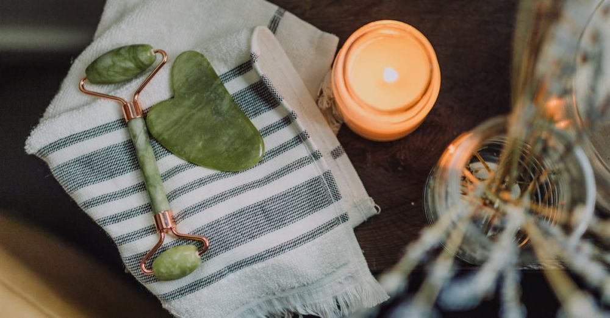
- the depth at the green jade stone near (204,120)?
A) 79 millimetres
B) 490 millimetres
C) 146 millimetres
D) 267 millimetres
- B
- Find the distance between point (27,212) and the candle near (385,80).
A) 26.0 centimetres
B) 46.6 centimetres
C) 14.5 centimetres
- A
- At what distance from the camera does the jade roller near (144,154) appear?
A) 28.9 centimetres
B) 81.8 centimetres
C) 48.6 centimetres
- C
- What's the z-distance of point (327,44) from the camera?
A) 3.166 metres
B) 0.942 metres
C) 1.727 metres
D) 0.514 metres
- D
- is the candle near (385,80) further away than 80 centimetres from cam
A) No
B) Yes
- A
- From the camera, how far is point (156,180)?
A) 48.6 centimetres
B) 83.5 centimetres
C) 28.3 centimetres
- A
